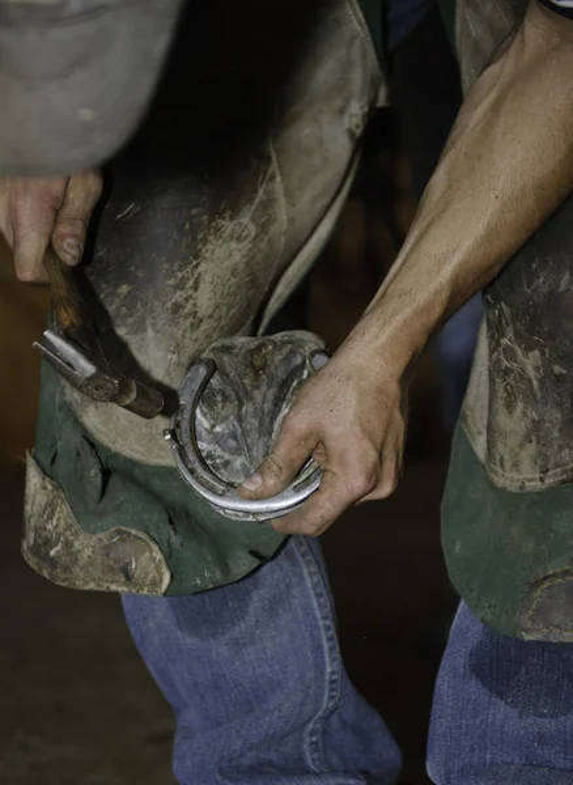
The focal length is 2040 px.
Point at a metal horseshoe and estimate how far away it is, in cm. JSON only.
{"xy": [204, 471], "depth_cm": 160.4}
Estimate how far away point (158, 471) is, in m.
1.78
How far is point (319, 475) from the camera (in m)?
1.56
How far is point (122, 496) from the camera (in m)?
1.76
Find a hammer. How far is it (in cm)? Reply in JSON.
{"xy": [86, 349], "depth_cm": 160.4}
